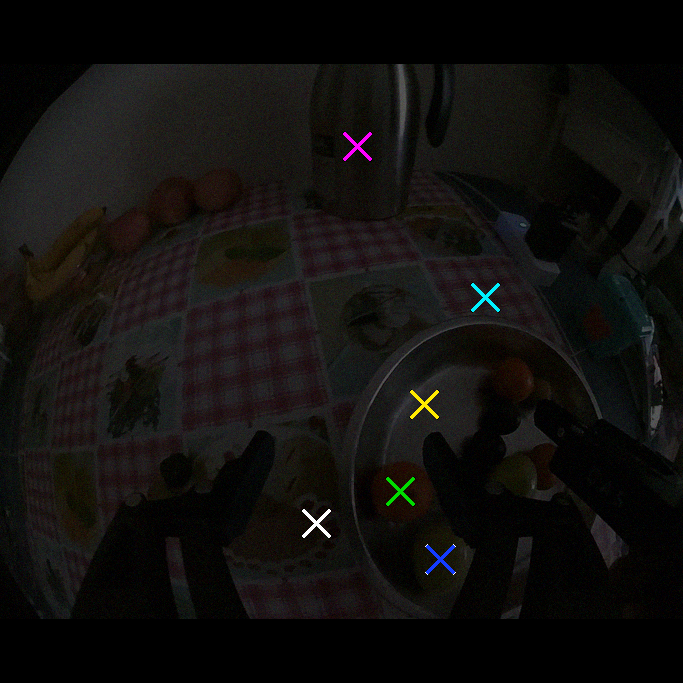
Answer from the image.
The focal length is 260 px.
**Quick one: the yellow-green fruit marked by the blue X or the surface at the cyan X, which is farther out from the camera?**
The surface at the cyan X lies farther out.

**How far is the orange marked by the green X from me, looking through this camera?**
Estimated at 137 millimetres.

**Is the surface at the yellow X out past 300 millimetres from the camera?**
Nope

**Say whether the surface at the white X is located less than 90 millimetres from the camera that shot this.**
Nope

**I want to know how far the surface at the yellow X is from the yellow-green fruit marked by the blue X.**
That's roughly 114 millimetres.

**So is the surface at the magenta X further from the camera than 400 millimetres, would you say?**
Nope

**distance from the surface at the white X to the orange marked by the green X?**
Best guess: 66 millimetres.

